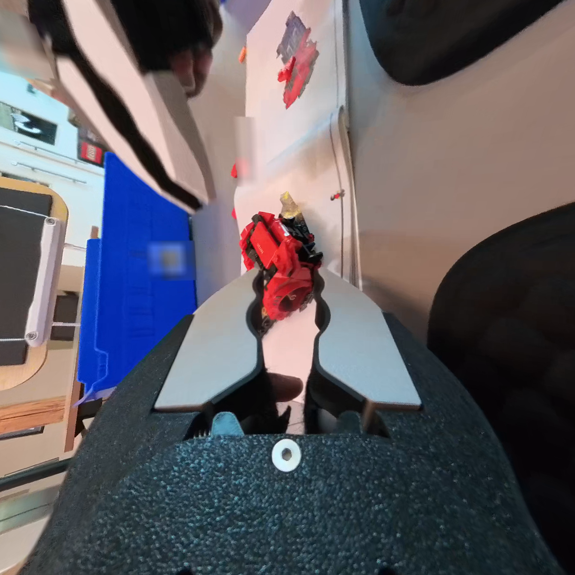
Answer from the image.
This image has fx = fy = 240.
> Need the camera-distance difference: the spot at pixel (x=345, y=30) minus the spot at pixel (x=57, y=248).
-24.5 centimeters.
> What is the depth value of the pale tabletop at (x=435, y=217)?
11.4 centimeters.
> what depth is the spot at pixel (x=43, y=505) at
377.4 centimeters.
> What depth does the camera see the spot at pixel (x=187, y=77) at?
11.6 centimeters.
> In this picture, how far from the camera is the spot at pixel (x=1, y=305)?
36.5 centimeters.
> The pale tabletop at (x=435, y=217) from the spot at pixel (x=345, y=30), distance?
15.9 centimeters.
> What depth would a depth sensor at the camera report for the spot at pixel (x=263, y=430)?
10.3 centimeters.
